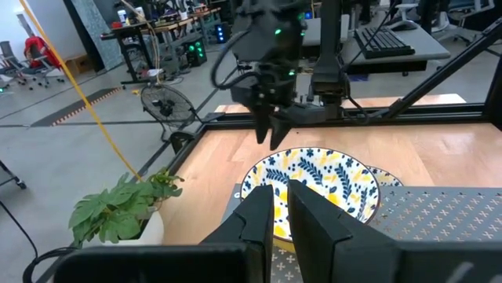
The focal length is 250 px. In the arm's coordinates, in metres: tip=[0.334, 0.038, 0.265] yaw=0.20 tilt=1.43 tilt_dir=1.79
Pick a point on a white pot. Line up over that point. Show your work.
White pot: at (152, 236)
Going straight down, the gripper lands: below the picture
Gap right in the picture ≈ -0.200 m
Gap up in the picture ≈ 0.193 m
Picture right, in the arm's axes = (cos(yaw), sin(yaw)) = (cos(0.20), sin(0.20)) = (0.980, 0.199)
Picture up, in the arm's axes = (-sin(yaw), cos(yaw)) = (-0.199, 0.980)
Move = gap right × picture right + gap up × picture up = -0.200 × (0.980, 0.199) + 0.193 × (-0.199, 0.980) = (-0.234, 0.149) m
New position = tip + move = (0.334, 0.038) + (-0.234, 0.149) = (0.100, 0.187) m
Length of the move = √((-0.234)² + 0.149²) = 0.277 m
Lined up to begin with (within 0.02 m)? 0.277 ≥ 0.02, so no
